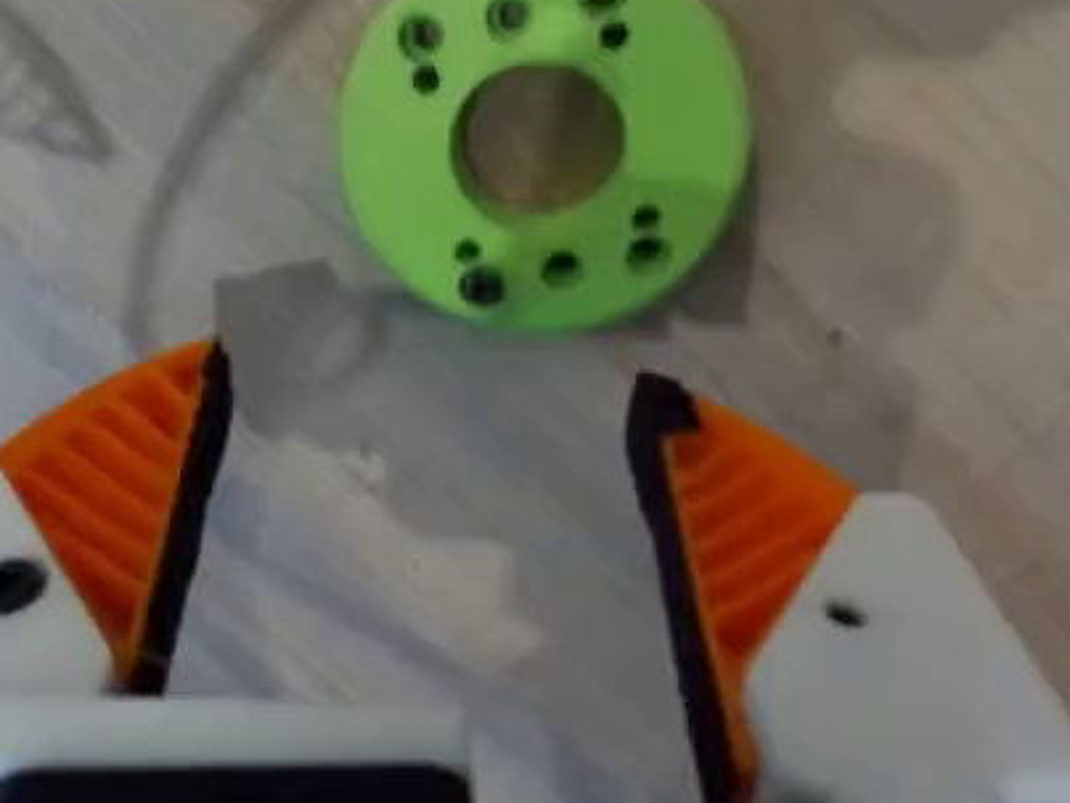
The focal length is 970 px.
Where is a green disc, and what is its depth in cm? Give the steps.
Location: (570, 268)
Edge pixels: (342, 131), (748, 131)
Apparent size = 748 - 342 = 406 px
Actual size ≈ 8.6 cm
Distance = focal length * actual size / apparent size = 970 * 8.6 / 406 = 20.5 cm
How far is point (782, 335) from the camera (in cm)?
23.4
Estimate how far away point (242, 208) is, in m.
0.243
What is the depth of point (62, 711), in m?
0.117
